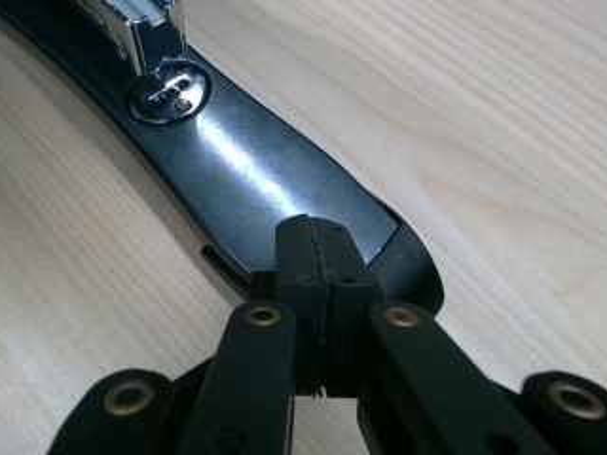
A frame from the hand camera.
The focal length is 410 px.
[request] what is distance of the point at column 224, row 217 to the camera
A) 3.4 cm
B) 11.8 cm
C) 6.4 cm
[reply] B) 11.8 cm
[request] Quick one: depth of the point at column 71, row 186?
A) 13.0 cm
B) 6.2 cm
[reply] A) 13.0 cm
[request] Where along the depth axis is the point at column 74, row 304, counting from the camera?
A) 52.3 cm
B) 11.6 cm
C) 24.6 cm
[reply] B) 11.6 cm
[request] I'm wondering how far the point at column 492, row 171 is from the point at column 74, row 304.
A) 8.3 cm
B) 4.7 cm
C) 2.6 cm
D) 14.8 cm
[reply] D) 14.8 cm
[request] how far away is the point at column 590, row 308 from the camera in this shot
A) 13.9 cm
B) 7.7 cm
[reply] A) 13.9 cm
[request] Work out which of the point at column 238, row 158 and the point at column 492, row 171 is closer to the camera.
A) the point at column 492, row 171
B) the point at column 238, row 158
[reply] B) the point at column 238, row 158
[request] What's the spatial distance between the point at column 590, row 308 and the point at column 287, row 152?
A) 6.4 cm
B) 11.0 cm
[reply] B) 11.0 cm
